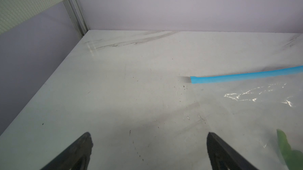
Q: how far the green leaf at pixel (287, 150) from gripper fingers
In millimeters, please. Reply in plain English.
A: The gap is 194 millimetres.
